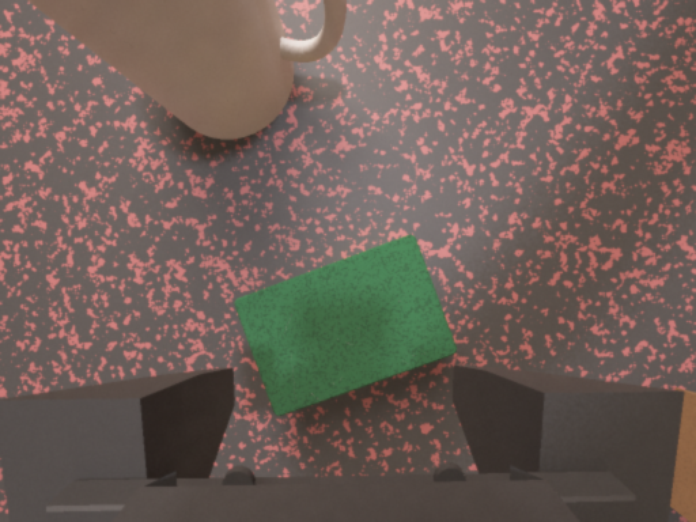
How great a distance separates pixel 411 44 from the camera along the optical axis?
0.637 ft

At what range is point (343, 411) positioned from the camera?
19.6 cm

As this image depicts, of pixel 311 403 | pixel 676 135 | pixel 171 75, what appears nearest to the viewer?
pixel 171 75

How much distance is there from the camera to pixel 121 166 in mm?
202

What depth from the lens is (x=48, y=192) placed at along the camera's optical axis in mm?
204

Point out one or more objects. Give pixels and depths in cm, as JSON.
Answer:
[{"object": "mug", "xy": [200, 55], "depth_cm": 12.5}, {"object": "sponge", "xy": [345, 325], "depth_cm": 16.5}]

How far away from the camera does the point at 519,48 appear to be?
0.19m

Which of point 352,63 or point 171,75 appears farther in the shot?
point 352,63

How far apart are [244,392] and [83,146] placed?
19.3 cm

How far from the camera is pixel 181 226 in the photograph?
7.89 inches

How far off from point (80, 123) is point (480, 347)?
0.975 ft

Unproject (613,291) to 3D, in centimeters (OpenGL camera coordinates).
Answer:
(16.3, -1.9, -18.9)

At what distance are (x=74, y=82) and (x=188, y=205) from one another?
11.3 cm

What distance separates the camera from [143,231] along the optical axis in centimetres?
20.2

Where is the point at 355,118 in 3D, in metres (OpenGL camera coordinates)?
(0.005, 0.090, -0.196)

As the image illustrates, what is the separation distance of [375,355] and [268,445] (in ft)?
0.33

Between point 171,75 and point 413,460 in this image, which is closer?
point 171,75

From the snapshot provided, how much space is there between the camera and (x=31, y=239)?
205 millimetres
